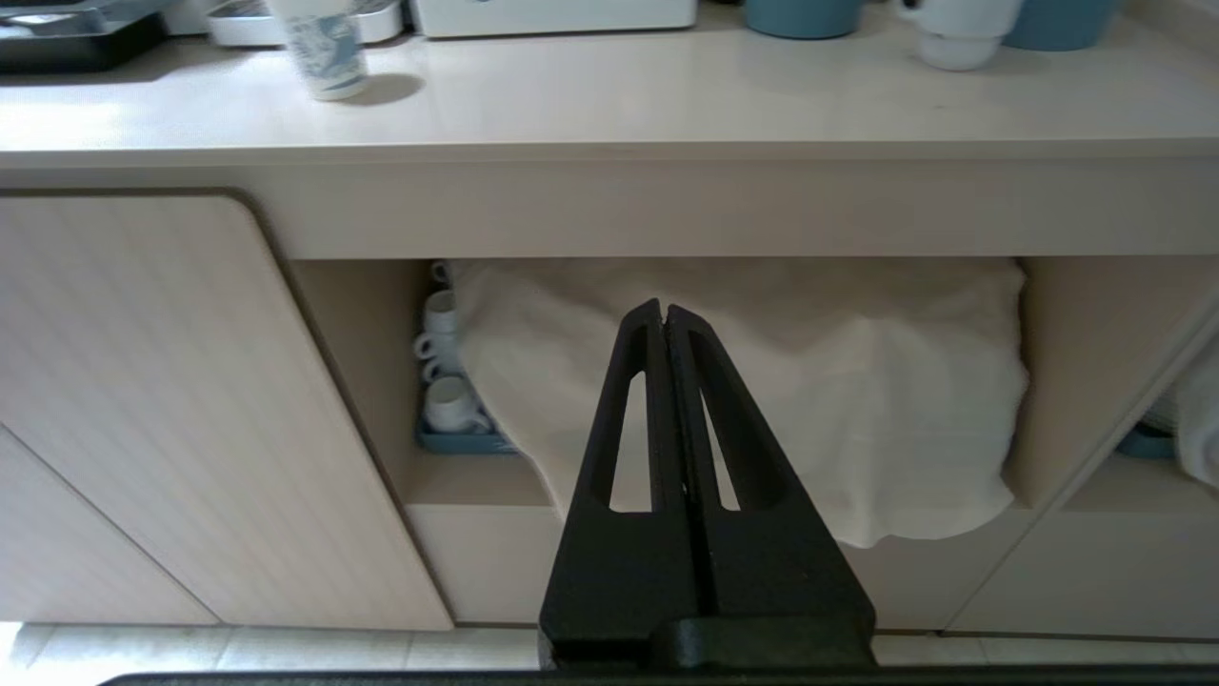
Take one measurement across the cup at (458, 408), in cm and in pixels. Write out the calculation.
Real size ≈ 7.6 cm
Opposite edges: (458, 376), (458, 433)
Apparent size = 433 - 376 = 57 px
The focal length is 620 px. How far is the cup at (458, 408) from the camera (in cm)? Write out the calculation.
Distance from the camera = focal length * real size / apparent size = 620 * 7.6 / 57 = 82.7 cm
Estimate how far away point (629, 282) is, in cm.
79.5
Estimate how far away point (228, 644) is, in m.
1.075
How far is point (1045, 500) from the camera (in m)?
0.760
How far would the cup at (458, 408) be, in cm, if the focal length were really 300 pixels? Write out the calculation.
Distance from the camera = focal length * real size / apparent size = 300 * 7.6 / 57 = 40.0 cm
